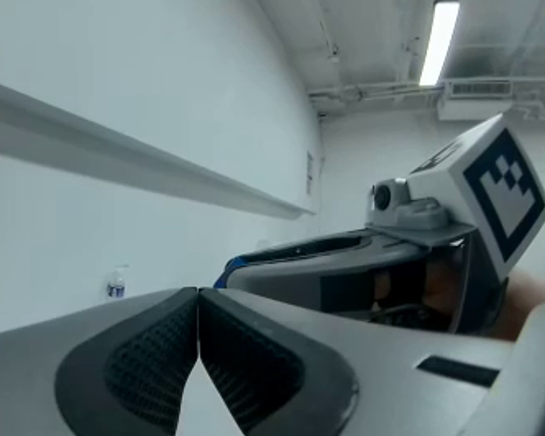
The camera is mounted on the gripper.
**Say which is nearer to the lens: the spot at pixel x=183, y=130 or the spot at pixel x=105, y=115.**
spot at pixel x=105, y=115

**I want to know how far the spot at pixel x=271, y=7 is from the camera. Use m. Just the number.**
1.594

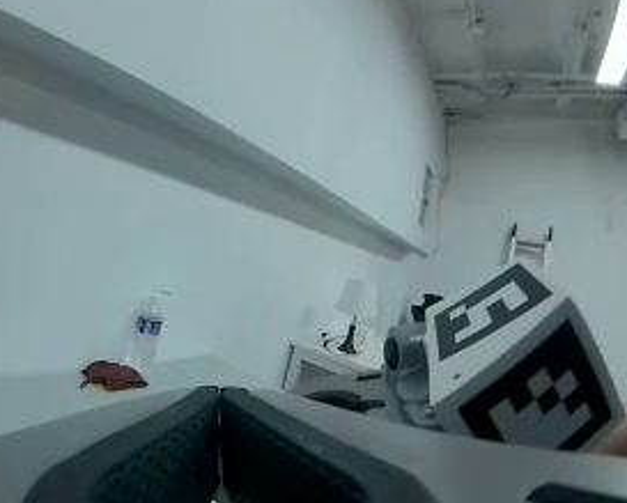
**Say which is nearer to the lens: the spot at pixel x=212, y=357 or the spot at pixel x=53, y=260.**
spot at pixel x=53, y=260

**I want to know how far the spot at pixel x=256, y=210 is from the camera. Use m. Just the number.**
1.180

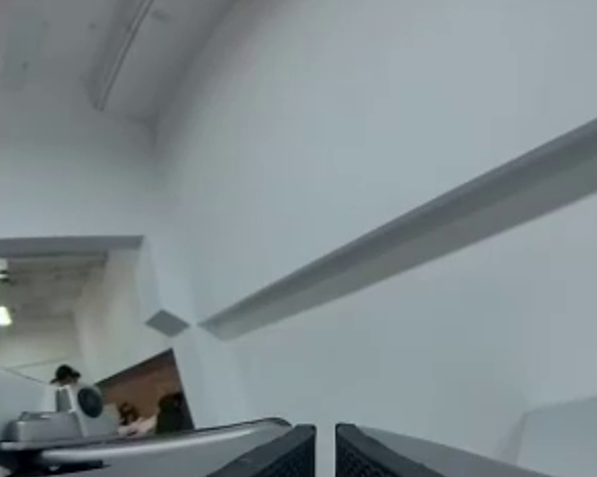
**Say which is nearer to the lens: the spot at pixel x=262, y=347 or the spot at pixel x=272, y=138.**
spot at pixel x=272, y=138

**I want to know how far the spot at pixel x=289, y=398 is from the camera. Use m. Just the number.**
1.310

